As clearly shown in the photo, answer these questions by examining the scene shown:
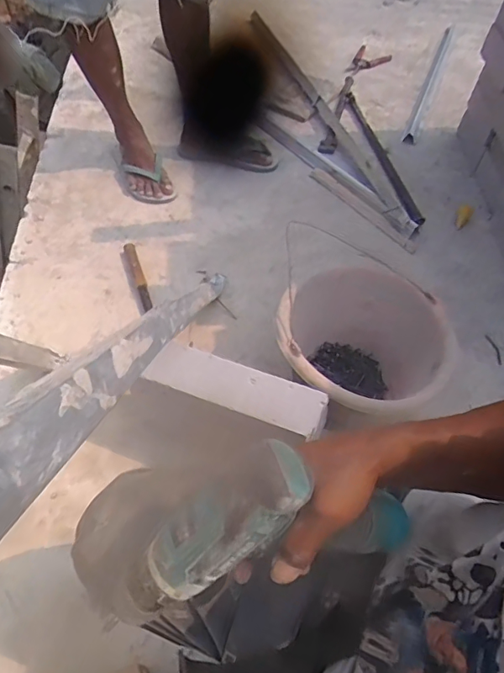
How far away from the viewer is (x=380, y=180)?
4.174ft

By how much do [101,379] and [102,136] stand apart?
1294 millimetres

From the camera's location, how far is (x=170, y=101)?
1.811m

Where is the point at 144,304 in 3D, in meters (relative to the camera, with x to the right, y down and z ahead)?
(-0.230, -0.069, 1.026)

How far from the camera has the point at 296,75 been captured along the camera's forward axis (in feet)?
5.201

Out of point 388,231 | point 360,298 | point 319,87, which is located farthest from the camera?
point 319,87

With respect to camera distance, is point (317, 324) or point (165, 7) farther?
point (165, 7)

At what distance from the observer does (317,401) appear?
691mm

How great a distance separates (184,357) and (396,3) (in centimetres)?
198.8

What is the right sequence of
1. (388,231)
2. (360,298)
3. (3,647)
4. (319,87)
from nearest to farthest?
(3,647) < (360,298) < (388,231) < (319,87)

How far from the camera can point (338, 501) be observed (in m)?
0.318

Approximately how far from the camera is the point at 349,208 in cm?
121.1

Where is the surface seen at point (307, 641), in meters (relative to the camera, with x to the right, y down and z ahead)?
(0.045, 0.251, 0.397)

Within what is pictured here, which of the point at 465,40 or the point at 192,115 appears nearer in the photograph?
the point at 192,115

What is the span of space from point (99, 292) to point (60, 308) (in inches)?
3.40

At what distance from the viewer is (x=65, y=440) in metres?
0.231

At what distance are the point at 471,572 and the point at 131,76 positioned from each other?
1945mm

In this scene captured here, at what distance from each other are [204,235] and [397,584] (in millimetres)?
929

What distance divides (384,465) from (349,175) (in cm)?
108.6

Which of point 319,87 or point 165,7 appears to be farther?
point 319,87

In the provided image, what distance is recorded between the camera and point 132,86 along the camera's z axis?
180.9cm

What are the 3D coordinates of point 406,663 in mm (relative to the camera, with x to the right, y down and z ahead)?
(103, 218, 322)

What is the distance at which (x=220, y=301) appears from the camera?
1037 mm
